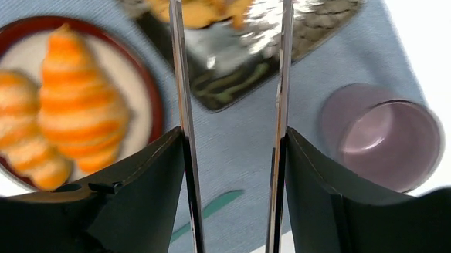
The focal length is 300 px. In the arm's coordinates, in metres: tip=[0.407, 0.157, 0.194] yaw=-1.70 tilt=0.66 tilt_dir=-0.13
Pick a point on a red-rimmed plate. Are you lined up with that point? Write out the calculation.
Red-rimmed plate: at (23, 38)
Where the gripper would land if it went straight down: (241, 80)
Offset right in the picture ≈ -0.220 m
Offset up in the picture ≈ 0.042 m
Picture right, in the arm's axes = (cos(yaw), sin(yaw)) = (cos(-1.70), sin(-1.70)) = (-0.129, -0.992)
Picture up, in the arm's axes = (-sin(yaw), cos(yaw)) = (0.992, -0.129)
Move = offset right × picture right + offset up × picture up = -0.220 × (-0.129, -0.992) + 0.042 × (0.992, -0.129) = (0.070, 0.213) m
Target = tip + move = (0.407, 0.157) + (0.070, 0.213) = (0.477, 0.370) m
Length of the move = √(0.070² + 0.213²) = 0.224 m
Lined up (within 0.02 m)? 0.224 ≥ 0.02, so no
